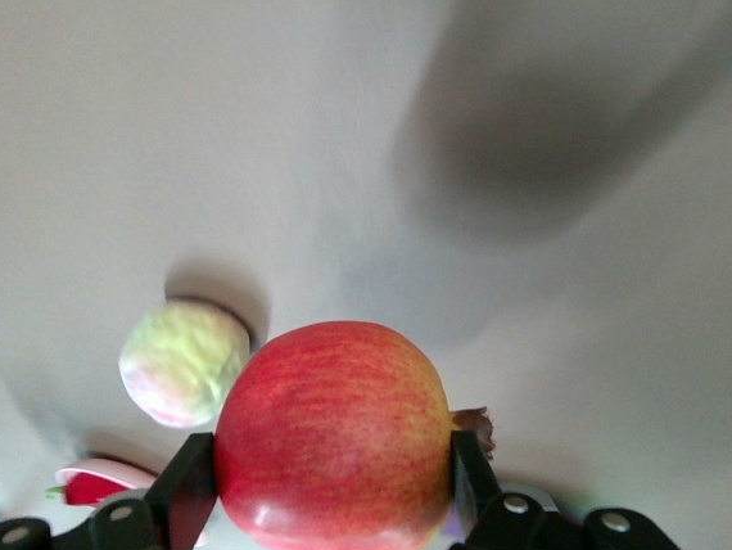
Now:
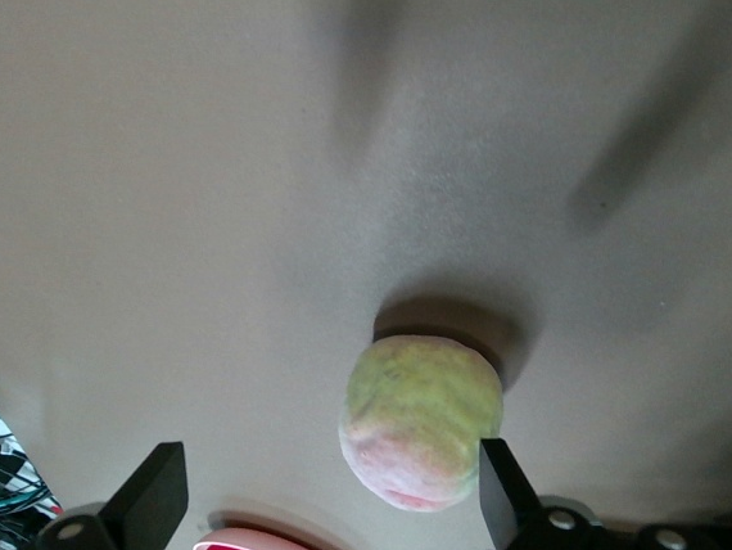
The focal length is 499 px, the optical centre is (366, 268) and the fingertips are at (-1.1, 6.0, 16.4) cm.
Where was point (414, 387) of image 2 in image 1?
[167, 336]
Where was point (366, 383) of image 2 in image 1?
[139, 331]
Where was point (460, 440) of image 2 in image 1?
[192, 374]
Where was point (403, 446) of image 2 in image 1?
[152, 376]
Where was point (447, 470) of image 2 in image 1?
[180, 394]
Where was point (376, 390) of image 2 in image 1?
[143, 336]
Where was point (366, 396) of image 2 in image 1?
[136, 340]
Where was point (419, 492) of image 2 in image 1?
[166, 410]
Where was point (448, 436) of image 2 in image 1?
[185, 371]
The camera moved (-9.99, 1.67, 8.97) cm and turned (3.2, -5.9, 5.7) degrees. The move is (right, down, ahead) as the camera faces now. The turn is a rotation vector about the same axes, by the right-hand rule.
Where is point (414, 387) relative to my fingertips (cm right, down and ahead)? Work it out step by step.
In image 1: (167, 336)
Lens distortion: small
Without the rotation = (167, 336) rotated by (-3.2, 5.9, -5.7) degrees = (231, 378)
Parallax in x = 231 - 414 = -183 px
Pixels from centre = 231 - 366 = -135 px
Depth = (focal length * move right - pixels from centre * move ahead) / parallax = (499 * (-9.99) - (-135) * 8.97) / (-183) = (-4985.01 - (-1210.95)) / (-183) = -3774.06 / (-183) = 20.6 cm
Right of the camera = (x - centre x) * depth / focal length = (414 - 366) * 20.6 / 499 = 2.0 cm
Down from the camera = (y - centre y) * depth / focal length = (387 - 268) * 20.6 / 499 = 4.9 cm
Offset = (right, down, depth) - fingertips = (2.0, 4.9, 20.6) - (-1.1, 6.0, 16.4) = (3.1, -1.1, 4.2) cm
Is that point where the fingertips would close? no
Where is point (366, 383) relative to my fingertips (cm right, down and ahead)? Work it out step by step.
In image 1: (139, 331)
Lens distortion: small
Without the rotation = (139, 331) rotated by (-3.2, 5.9, -5.7) degrees = (205, 376)
Parallax in x = 205 - 366 = -161 px
Pixels from centre = 205 - 366 = -161 px
Depth = (focal length * move right - pixels from centre * move ahead) / parallax = (499 * (-9.99) - (-161) * 8.97) / (-161) = (-4985.01 - (-1444.17)) / (-161) = -3540.84 / (-161) = 22.0 cm
Right of the camera = (x - centre x) * depth / focal length = (366 - 366) * 22.0 / 499 = 0.0 cm
Down from the camera = (y - centre y) * depth / focal length = (383 - 268) * 22.0 / 499 = 5.1 cm
Offset = (right, down, depth) - fingertips = (0.0, 5.1, 22.0) - (-1.1, 6.0, 16.4) = (1.1, -0.9, 5.6) cm
Is that point where the fingertips would close? no
